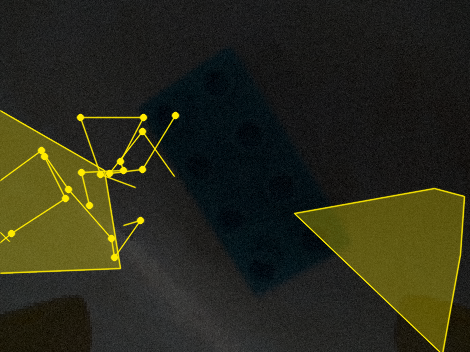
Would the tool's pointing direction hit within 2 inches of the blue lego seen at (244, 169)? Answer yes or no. yes
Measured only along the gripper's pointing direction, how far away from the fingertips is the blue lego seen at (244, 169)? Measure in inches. 1.3 inches.
